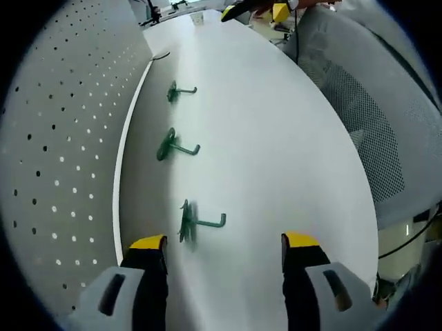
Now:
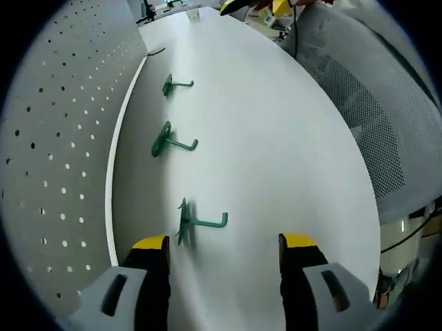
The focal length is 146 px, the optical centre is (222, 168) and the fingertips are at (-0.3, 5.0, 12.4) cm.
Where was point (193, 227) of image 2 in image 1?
[194, 226]
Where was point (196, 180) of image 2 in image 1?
[198, 183]
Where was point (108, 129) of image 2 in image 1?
[116, 134]
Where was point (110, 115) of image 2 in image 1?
[117, 120]
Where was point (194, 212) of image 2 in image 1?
[195, 213]
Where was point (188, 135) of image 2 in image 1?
[192, 140]
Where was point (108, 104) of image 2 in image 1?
[115, 109]
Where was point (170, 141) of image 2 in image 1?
[174, 146]
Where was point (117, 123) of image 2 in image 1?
[124, 128]
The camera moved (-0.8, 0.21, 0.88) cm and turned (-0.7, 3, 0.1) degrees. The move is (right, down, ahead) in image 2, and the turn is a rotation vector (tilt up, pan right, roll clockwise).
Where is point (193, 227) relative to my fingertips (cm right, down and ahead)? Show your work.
Same point in image 1: (194, 226)
Lens distortion: small
With the camera's turn undone = (194, 226) rotated by (0.7, -3, -0.1) degrees = (186, 225)
Shift in x = 186 - 193 = -7 px, too small to triangulate
Estimated depth: about 13.2 cm
Right of the camera: about -2.9 cm
Down from the camera: about 5.7 cm
From the fingertips = (right, down, depth) - fingertips = (-2.9, 5.7, 13.2) - (-0.3, 5.0, 12.4) = (-2.6, 0.7, 0.8) cm
Between the fingers? maybe
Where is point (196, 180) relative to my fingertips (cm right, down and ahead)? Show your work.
Same point in image 1: (198, 183)
Lens distortion: small
With the camera's turn undone = (198, 183) rotated by (0.7, -3, -0.1) degrees = (190, 181)
Shift in x = 190 - 196 = -6 px, too small to triangulate
Estimated depth: about 14.8 cm
Right of the camera = (x - centre x) * depth / focal length = (196 - 222) * 14.8 / 146 = -2.6 cm
Down from the camera = (y - centre y) * depth / focal length = (180 - 168) * 14.8 / 146 = 1.2 cm
From the fingertips = (right, down, depth) - fingertips = (-2.6, 1.2, 14.8) - (-0.3, 5.0, 12.4) = (-2.3, -3.8, 2.4) cm
Between the fingers? no
